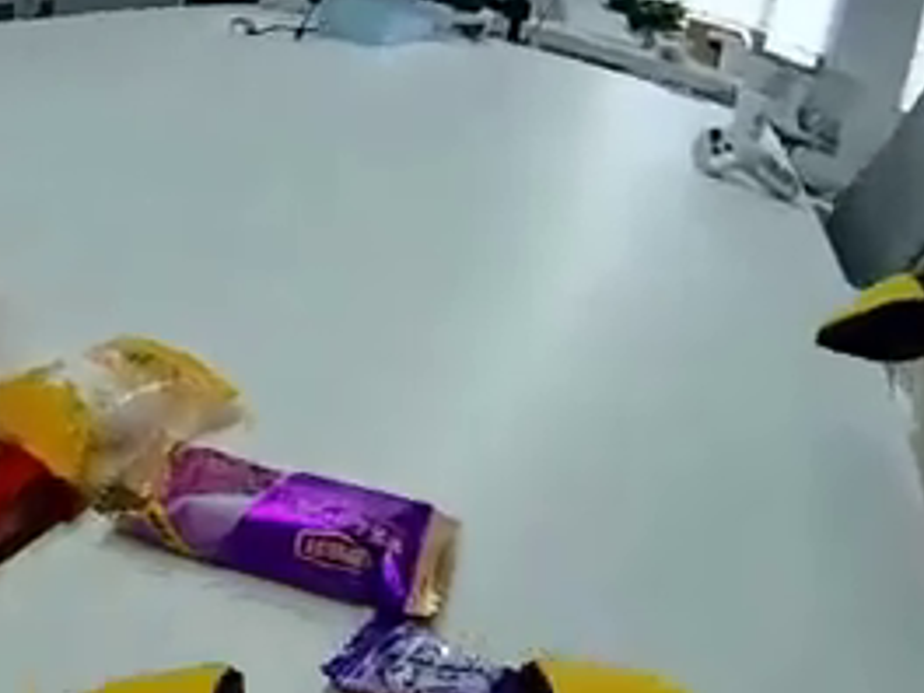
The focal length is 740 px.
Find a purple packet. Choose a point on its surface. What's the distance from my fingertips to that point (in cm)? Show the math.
Where the fingertips would meet: pixel (359, 628), depth ≈ 12.4 cm
Purple packet: pixel (323, 533), depth ≈ 17.1 cm
Ahead = object depth − fingertip depth = 17.1 − 12.4 = 4.7 cm
Right of the fingertips ≈ -0.9 cm
Down from the fingertips ≈ -0.6 cm
Total distance = √(ahead² + right² + down²) = √(4.7² + (-0.9)² + (-0.6)²) = 4.8 cm
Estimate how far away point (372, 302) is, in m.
0.32
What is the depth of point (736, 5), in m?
4.42
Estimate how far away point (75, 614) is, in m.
0.15
